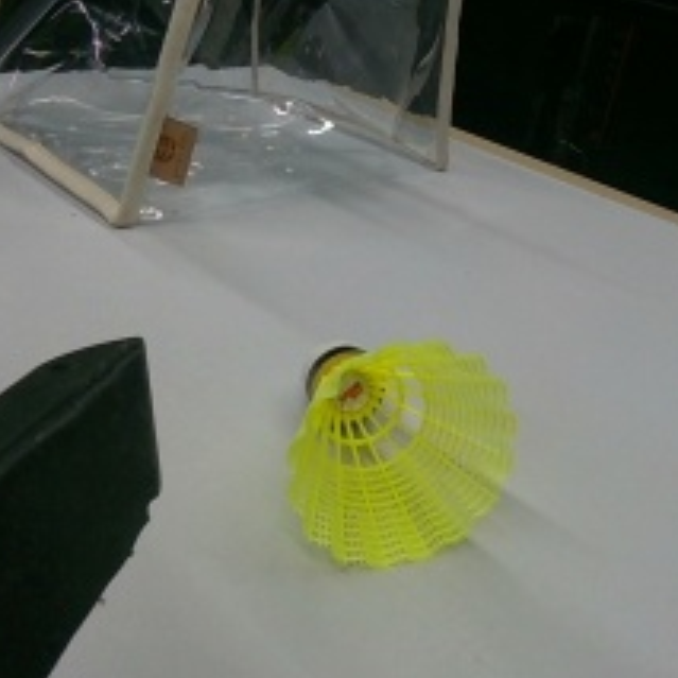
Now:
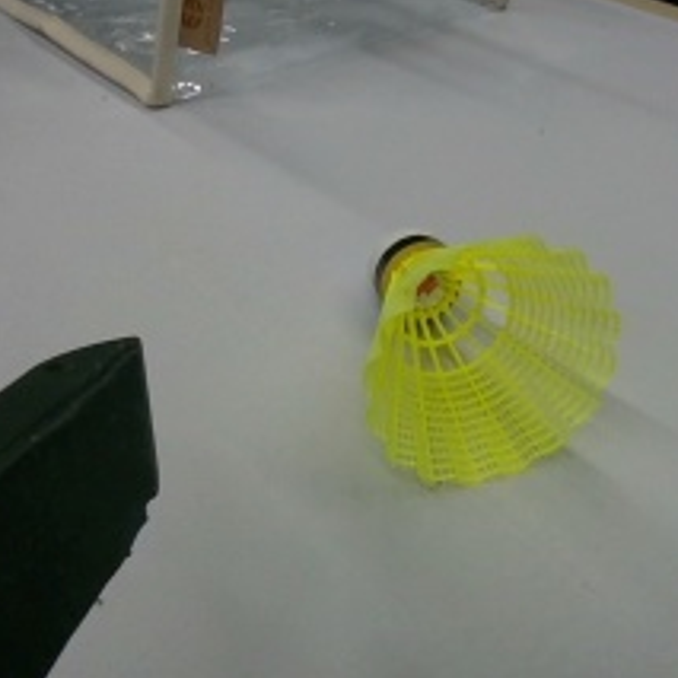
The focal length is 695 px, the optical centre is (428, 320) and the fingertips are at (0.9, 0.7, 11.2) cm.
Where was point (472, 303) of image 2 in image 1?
[393, 409]
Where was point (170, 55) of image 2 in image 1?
[140, 183]
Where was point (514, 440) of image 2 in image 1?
[421, 530]
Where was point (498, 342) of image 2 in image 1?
[412, 443]
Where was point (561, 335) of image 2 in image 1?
[467, 436]
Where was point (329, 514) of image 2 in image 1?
[246, 587]
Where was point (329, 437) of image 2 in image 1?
[252, 519]
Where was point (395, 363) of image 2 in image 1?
[318, 450]
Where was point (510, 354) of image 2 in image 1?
[423, 454]
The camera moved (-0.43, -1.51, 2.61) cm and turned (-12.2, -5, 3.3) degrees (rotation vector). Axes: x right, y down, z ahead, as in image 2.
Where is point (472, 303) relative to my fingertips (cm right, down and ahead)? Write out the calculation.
Same point in image 1: (393, 409)
Lens distortion: small
Without the rotation = (393, 409) rotated by (12.2, 5, -3.3) degrees = (455, 260)
Shift in y = 260 − 303 = -43 px
Pixels from centre = 260 − 320 = -60 px
Depth = (focal length × move down − pixels from centre × move ahead) ÷ shift = (695 × (-1.51) − (-60) × 2.61) ÷ (-43) = (-1049.45 − (-156.6)) ÷ (-43) = -892.85 ÷ (-43) = 20.8 cm
Right of the camera = (x − centre x) × depth ÷ focal length = (472 − 428) × 20.8 ÷ 695 = 1.3 cm
Down from the camera = (y − centre y) × depth ÷ focal length = (303 − 320) × 20.8 ÷ 695 = -0.5 cm
From the fingertips = (right, down, depth) − fingertips = (1.3, -0.5, 20.8) − (0.9, 0.7, 11.2) = (0.4, -1.2, 9.6) cm
If I closed now, would that point be between the fingertips? no
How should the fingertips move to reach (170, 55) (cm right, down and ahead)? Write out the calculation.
Same point in image 1: (140, 183)
Lens distortion: small
Without the rotation = (140, 183) rotated by (12.2, 5, -3.3) degrees = (181, 44)
Shift in x = 181 − 170 = 11 px
Pixels from centre = 181 − 428 = -247 px
Depth = (focal length × move right − pixels from centre × move ahead) ÷ shift = (695 × (-0.43) − (-247) × 2.61) ÷ 11 = (-298.85 − (-644.67)) ÷ 11 = 345.82 ÷ 11 = 31.4 cm
Right of the camera = (x − centre x) × depth ÷ focal length = (170 − 428) × 31.4 ÷ 695 = -11.7 cm
Down from the camera = (y − centre y) × depth ÷ focal length = (55 − 320) × 31.4 ÷ 695 = -12.0 cm
From the fingertips = (right, down, depth) − fingertips = (-11.7, -12.0, 31.4) − (0.9, 0.7, 11.2) = (-12.6, -12.7, 20.2) cm
If I closed now, would that point be between the fingertips? no
